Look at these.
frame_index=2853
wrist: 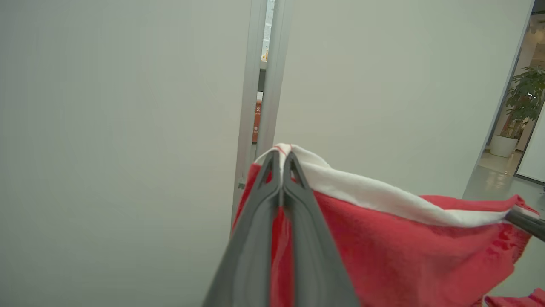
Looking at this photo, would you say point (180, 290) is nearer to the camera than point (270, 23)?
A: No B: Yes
A: No

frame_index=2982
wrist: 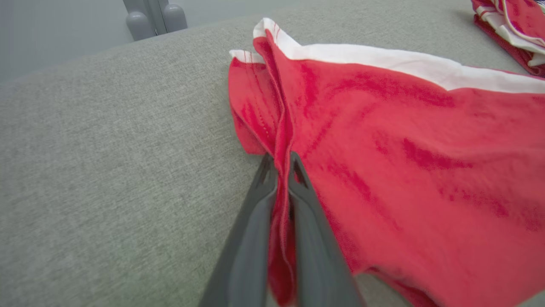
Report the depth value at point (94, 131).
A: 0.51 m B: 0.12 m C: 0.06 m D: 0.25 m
B: 0.12 m

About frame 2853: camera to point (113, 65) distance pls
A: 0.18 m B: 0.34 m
B: 0.34 m

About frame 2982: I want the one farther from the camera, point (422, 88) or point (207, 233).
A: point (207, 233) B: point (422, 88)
B: point (422, 88)

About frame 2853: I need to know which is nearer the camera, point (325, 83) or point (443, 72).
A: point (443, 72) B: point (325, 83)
B: point (325, 83)

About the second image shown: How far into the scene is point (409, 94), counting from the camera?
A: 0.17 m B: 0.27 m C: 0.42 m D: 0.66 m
A: 0.17 m

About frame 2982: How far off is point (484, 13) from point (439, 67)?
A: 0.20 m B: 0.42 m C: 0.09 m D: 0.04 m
A: 0.20 m

